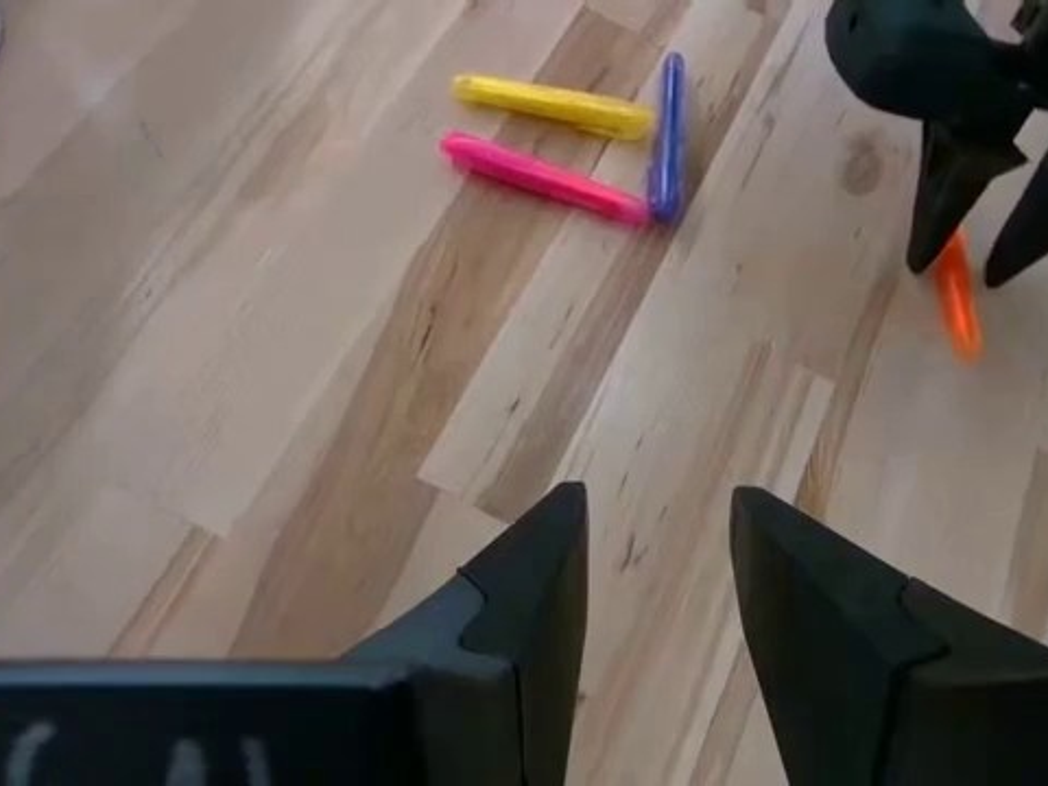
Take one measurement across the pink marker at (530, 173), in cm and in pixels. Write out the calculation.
True size ≈ 9.0 cm
Opposite edges: (441, 142), (649, 215)
Size in the image = sqrt((649 - 441)^2 + (215 - 142)^2) = 220 px
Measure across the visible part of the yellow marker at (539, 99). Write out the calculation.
True size ≈ 8.6 cm
Opposite edges: (454, 78), (651, 127)
Size in the image = sqrt((651 - 454)^2 + (127 - 78)^2) = 203 px
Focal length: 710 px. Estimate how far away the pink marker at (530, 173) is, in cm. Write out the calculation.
Depth = focal length * true size / size in the image = 710 * 9.0 / 220 = 29.0 cm
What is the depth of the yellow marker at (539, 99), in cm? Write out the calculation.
Depth = focal length * true size / size in the image = 710 * 8.6 / 203 = 30.1 cm
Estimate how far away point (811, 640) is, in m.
0.077
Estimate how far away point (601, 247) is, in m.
0.294
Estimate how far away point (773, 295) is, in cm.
30.3
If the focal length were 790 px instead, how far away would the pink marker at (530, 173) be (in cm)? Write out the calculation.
Depth = focal length * true size / size in the image = 790 * 9.0 / 220 = 32.3 cm
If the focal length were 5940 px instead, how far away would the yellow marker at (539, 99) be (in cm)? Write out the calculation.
Depth = focal length * true size / size in the image = 5940 * 8.6 / 203 = 251.6 cm
